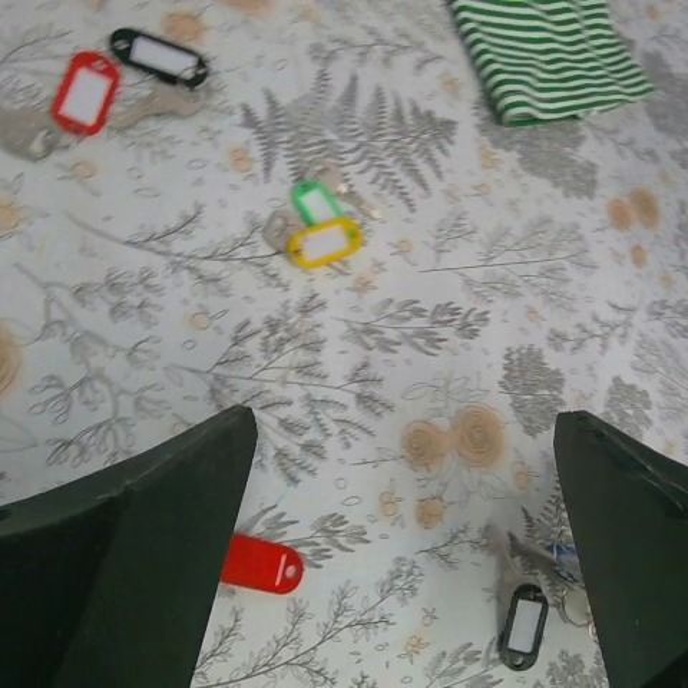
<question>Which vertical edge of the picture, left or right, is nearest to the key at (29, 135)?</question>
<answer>Left</answer>
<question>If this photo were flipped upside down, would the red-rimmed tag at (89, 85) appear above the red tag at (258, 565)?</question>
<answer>No</answer>
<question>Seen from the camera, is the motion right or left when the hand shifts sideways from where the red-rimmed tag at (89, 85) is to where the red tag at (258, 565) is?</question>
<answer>Right</answer>
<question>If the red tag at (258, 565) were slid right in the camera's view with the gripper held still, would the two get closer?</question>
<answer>Yes</answer>
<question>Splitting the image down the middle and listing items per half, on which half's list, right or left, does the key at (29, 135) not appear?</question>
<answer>Right</answer>
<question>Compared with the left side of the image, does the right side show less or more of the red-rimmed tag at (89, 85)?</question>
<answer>Less</answer>
